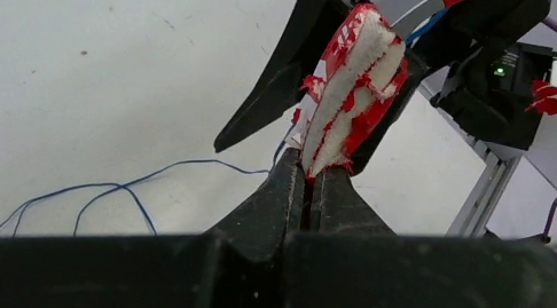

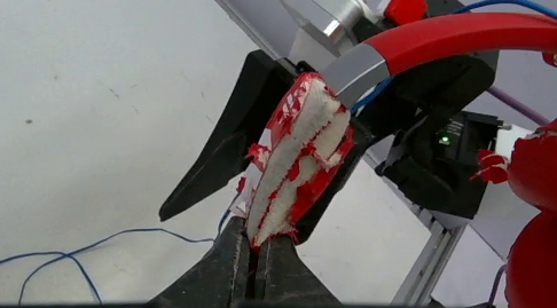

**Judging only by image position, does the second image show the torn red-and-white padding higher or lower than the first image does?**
Lower

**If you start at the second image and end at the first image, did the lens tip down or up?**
Down

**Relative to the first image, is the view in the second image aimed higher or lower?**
Higher

